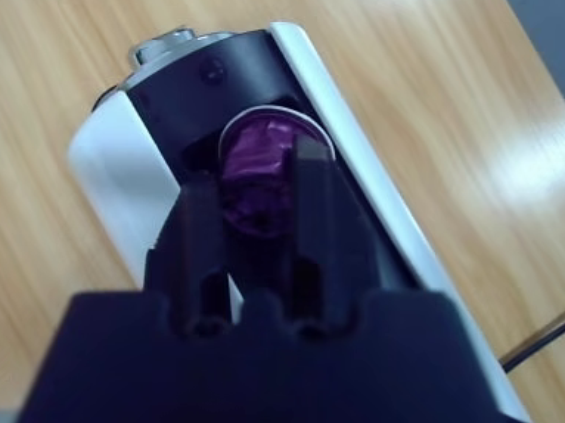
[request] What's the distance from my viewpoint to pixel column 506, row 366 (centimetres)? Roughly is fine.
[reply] Roughly 39 cm
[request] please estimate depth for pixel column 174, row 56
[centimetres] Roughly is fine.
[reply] Roughly 13 cm
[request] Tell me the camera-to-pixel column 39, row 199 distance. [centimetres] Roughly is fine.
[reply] Roughly 31 cm
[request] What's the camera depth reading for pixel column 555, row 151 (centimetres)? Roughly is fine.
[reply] Roughly 43 cm
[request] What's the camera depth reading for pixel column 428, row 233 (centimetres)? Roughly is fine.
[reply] Roughly 38 cm
